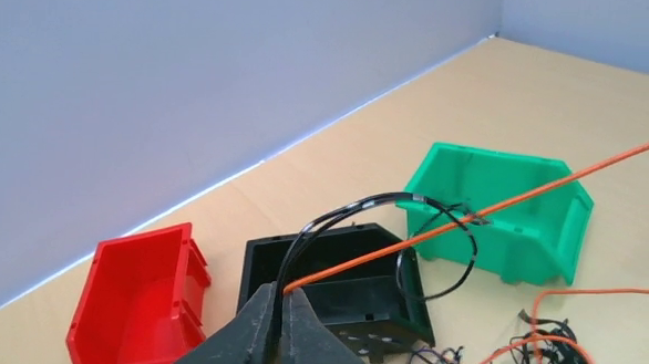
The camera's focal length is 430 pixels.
### Is the red plastic bin at (137, 312) less than 20 centimeters from where the fingers end?
no

### Side of the green bin at (532, 240) with respect to the end effector: left or right?
right

### Tell me the distance between the camera and the green bin at (532, 240). Answer in centimetres. Round it. Number only.
40

